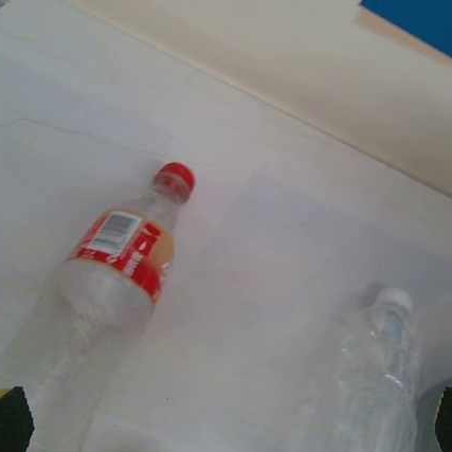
Coming at the red cap at (179, 169) from the side opposite the bottle at (92, 309): is that the right or left in the camera image? -> right
If your eyes travel down the frame, which of the bottle at (92, 309) or the red cap at (179, 169) is the final one they meet? -> the bottle
If a perception system reported the bottle at (92, 309)'s side relative to the gripper in the camera view without error, which side would it report, left or right? -> left
In a top-to-bottom list of what's in the photo, would the red cap at (179, 169) be placed after the bottle at (92, 309)? -> no
